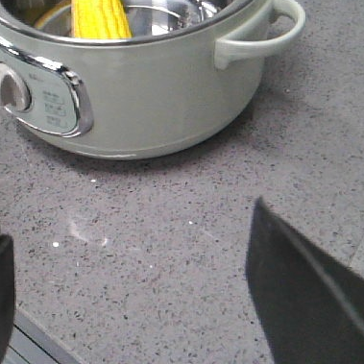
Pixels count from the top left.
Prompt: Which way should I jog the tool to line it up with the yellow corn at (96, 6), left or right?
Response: left

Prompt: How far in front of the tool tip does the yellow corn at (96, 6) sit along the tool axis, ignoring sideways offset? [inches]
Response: approx. 12.5in

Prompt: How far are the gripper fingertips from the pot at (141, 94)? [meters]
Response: approx. 0.217m

